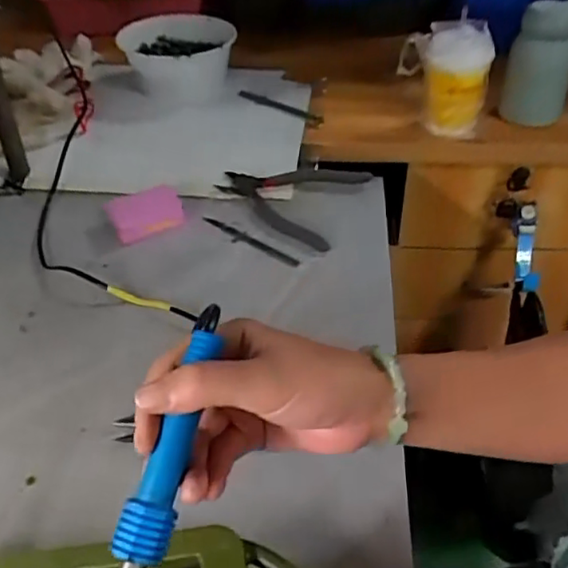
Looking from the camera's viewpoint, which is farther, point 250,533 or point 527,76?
point 527,76

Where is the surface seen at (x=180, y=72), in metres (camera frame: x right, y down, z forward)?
(-0.155, -0.317, 0.902)

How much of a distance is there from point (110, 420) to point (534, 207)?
0.617 meters

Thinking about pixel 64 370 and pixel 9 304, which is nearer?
pixel 64 370

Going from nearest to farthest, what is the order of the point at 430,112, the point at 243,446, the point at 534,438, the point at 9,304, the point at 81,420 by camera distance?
the point at 243,446
the point at 534,438
the point at 81,420
the point at 9,304
the point at 430,112

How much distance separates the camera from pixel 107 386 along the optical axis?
0.505 meters

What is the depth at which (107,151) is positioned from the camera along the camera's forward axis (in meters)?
0.876

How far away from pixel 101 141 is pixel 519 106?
0.575 m

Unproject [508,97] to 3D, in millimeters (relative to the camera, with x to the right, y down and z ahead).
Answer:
(287, -238, 767)

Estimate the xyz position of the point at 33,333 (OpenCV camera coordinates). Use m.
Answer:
(-0.237, 0.046, 0.568)

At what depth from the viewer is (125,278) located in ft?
2.027

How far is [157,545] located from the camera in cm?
26.9

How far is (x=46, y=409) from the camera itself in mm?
501

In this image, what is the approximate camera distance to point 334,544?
40.4 cm

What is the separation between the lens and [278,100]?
91.1 cm

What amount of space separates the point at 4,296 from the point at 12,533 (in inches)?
10.14

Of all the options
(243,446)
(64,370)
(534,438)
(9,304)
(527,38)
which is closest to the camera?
(243,446)

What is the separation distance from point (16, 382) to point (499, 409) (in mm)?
403

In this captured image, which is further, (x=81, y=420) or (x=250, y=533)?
(x=81, y=420)

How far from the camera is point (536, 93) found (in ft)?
2.513

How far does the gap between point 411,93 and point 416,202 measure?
0.150 meters

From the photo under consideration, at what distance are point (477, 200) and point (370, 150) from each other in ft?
0.588

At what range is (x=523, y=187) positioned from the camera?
0.788 m
